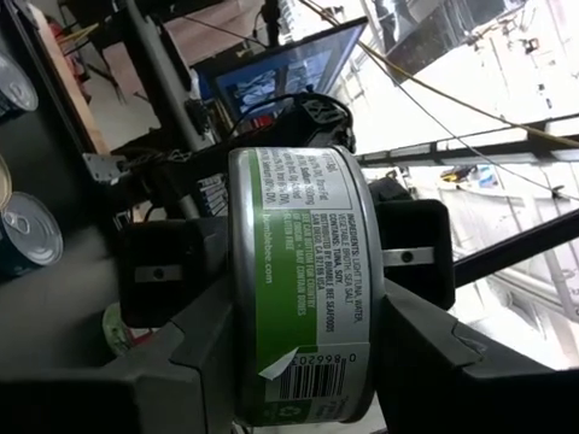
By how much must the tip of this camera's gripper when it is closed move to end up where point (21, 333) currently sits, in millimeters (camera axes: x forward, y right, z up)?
(255, -268, -95)

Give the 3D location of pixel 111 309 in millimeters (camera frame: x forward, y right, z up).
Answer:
(518, -244, -126)

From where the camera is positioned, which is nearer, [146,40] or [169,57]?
[146,40]

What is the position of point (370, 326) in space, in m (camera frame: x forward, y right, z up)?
(0.088, 0.018, -0.024)

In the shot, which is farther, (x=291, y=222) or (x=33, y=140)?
(x=33, y=140)

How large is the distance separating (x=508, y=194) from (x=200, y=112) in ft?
11.661

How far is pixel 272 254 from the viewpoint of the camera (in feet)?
0.284

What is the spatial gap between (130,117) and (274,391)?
3691mm

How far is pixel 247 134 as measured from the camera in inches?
23.23

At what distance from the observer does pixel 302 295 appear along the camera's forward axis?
86mm

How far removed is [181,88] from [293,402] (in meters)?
1.139

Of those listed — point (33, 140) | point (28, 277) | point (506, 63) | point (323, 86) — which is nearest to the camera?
point (28, 277)

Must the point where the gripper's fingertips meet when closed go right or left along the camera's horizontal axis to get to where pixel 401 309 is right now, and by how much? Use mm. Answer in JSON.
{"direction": "right", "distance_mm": 19}

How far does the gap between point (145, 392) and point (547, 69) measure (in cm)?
354.7

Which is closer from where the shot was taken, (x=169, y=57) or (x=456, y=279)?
(x=456, y=279)

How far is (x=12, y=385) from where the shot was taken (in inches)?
1.29

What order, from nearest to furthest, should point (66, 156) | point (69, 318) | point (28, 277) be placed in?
point (28, 277)
point (69, 318)
point (66, 156)

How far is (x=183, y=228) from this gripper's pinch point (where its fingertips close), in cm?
12.4

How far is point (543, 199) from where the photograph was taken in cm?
343.9

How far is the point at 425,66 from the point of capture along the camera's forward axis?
12.445 feet

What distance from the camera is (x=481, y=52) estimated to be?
330.5 cm

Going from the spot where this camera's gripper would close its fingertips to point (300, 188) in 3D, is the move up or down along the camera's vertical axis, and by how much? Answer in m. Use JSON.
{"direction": "up", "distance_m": 0.027}

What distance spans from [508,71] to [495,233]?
63.05 inches

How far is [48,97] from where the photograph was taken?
0.602 metres

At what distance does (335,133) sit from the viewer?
475 millimetres

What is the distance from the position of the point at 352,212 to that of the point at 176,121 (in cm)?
91.0

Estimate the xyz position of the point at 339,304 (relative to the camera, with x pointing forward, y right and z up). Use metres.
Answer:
(0.087, 0.011, -0.019)
